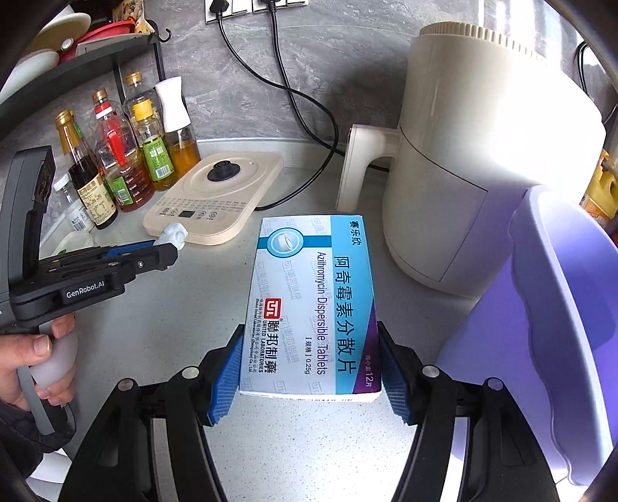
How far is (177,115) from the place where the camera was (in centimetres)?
31.2

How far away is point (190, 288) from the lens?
24.6 centimetres

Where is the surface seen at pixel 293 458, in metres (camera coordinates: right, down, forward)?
(-0.012, 0.153, 0.141)

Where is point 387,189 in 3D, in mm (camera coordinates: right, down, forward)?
(93, -91, 263)

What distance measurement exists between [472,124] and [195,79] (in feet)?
1.499

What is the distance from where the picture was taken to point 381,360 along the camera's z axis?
0.312 ft

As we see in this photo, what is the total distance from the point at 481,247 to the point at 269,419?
0.749ft

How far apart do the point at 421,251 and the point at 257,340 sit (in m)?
0.175

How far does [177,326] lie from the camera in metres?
0.216

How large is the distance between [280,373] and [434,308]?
19.4cm

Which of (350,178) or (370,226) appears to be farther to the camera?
(370,226)

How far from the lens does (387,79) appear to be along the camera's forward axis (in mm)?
260

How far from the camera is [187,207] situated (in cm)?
29.9

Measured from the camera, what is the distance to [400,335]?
0.683 ft

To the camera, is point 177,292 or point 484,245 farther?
point 177,292

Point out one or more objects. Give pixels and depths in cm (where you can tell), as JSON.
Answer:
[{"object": "cream fryer", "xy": [482, 165], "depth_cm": 12.2}, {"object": "tablet box", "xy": [309, 301], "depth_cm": 11.4}, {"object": "bottles", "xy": [119, 154], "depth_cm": 27.1}, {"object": "purple bin", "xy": [559, 309]}]

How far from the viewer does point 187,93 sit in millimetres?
331

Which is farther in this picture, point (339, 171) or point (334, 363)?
point (339, 171)
